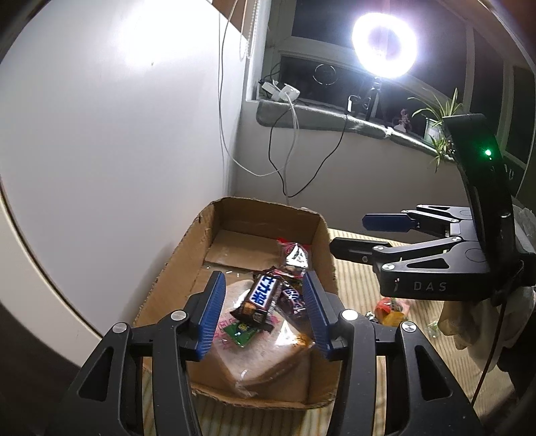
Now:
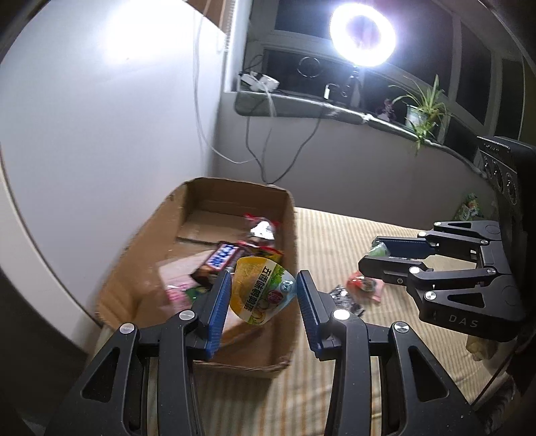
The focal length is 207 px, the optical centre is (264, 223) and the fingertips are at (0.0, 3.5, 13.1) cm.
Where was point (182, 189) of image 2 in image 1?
[210, 209]
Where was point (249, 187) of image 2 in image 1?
[280, 209]
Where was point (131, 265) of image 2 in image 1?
[161, 298]
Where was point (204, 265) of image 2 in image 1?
[247, 302]
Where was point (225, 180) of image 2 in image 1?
[255, 201]
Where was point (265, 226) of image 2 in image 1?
[298, 253]
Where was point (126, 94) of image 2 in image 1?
[150, 103]
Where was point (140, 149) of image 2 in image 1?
[165, 165]
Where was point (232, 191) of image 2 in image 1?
[261, 212]
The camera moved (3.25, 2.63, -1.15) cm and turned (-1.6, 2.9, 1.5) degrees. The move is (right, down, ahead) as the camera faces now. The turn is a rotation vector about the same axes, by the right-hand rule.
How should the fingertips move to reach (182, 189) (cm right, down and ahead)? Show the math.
In image 1: (210, 209)
Lens distortion: too large to triangulate
Depth ≈ 30.0 cm
Right of the camera ≈ -12.6 cm
Down from the camera ≈ -5.2 cm
Offset = (right, down, depth) - fingertips = (-12.6, -5.2, 30.0) - (0.0, 3.5, 13.1) = (-12.6, -8.7, 16.9) cm
Between the fingers? no
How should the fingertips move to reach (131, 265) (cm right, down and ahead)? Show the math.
In image 1: (161, 298)
Lens distortion: too large to triangulate
Depth ≈ 18.3 cm
Right of the camera ≈ -14.0 cm
Down from the camera ≈ 4.5 cm
Offset = (right, down, depth) - fingertips = (-14.0, 4.5, 18.3) - (0.0, 3.5, 13.1) = (-14.0, 1.0, 5.2) cm
Between the fingers? no
